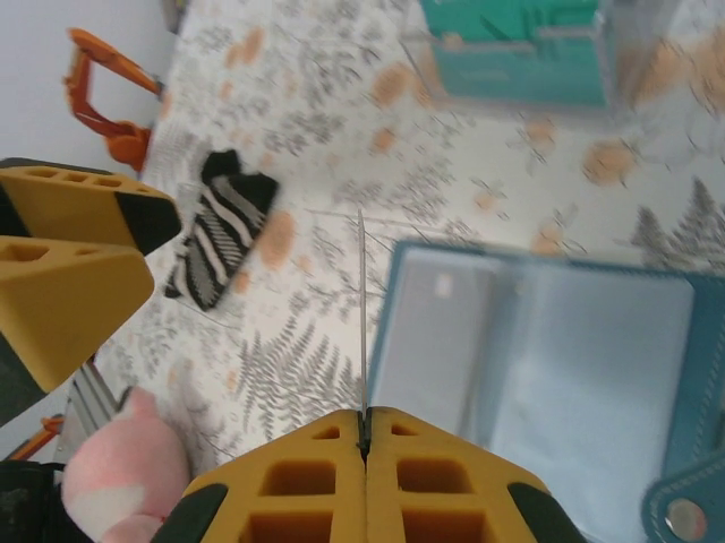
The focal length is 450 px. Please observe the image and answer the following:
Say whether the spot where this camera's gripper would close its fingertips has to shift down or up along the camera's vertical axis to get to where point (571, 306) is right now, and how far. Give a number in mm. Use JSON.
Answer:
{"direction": "up", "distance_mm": 19}

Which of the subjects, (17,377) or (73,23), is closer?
(17,377)

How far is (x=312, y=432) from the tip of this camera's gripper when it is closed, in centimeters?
1.8

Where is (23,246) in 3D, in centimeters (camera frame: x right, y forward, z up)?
(-9.1, 11.8, 0.7)

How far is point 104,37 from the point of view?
0.619 meters

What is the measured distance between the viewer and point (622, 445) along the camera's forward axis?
0.165 metres

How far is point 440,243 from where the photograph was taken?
24.1 cm

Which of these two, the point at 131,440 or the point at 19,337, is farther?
the point at 131,440

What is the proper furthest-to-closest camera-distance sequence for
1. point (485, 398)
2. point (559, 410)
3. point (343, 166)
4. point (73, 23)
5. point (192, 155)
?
point (73, 23)
point (192, 155)
point (343, 166)
point (485, 398)
point (559, 410)

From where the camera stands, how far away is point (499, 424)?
20.1 centimetres

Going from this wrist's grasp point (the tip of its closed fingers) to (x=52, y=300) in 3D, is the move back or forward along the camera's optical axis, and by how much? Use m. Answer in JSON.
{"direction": "forward", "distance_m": 0.019}

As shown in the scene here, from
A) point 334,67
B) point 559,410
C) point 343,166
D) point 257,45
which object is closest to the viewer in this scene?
point 559,410

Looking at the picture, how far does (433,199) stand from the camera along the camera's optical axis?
24.9 centimetres

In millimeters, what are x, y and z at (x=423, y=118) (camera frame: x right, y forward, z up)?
(35, 265, 91)

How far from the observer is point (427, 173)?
256 mm

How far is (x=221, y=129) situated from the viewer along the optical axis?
45.8 centimetres

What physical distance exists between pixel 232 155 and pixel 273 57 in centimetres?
9.7

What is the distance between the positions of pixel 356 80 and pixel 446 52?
0.108 meters

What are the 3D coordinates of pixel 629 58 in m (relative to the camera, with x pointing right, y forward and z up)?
(0.105, 0.174, 0.084)

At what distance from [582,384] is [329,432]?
0.138 m

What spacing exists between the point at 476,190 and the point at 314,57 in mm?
208

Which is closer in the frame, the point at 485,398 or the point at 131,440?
the point at 485,398

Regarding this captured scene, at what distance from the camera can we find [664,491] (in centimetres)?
11.7

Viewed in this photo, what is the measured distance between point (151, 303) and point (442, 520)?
0.522 metres

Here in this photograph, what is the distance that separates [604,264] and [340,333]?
159mm

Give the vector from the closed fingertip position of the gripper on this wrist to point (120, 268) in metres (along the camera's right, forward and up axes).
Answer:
(-0.069, 0.032, 0.035)

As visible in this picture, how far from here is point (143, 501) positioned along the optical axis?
1.072ft
